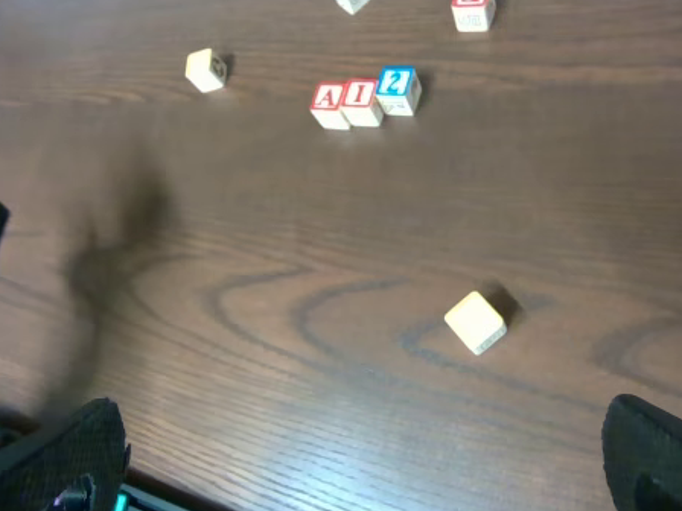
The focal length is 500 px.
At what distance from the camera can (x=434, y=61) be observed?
453 millimetres

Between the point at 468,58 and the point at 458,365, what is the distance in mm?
273

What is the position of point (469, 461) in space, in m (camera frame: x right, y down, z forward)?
(0.088, 0.141, 0.334)

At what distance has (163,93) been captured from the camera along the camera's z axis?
1.936 ft

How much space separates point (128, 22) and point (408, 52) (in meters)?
0.421

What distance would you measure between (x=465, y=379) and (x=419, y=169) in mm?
179

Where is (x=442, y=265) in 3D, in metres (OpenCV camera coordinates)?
(0.080, 0.008, 0.387)

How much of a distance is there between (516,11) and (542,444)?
365 millimetres

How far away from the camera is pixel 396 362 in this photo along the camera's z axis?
37.6 centimetres

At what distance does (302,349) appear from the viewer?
1.349 feet

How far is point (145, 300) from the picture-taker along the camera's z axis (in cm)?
49.6

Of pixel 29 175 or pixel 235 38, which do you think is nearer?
pixel 235 38

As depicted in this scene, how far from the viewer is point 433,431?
0.350 meters

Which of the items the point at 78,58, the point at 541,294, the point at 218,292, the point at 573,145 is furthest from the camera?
the point at 78,58

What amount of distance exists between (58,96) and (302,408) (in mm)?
562

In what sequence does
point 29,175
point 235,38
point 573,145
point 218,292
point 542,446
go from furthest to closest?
point 29,175 → point 235,38 → point 218,292 → point 573,145 → point 542,446

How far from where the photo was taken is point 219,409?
0.422 m

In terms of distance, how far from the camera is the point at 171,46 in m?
0.615

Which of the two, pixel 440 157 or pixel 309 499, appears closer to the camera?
pixel 309 499

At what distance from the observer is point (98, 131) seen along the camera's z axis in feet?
2.018

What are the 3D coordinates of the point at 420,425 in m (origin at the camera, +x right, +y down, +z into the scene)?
(0.058, 0.123, 0.355)

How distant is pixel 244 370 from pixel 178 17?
0.467 meters

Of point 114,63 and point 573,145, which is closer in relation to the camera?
point 573,145
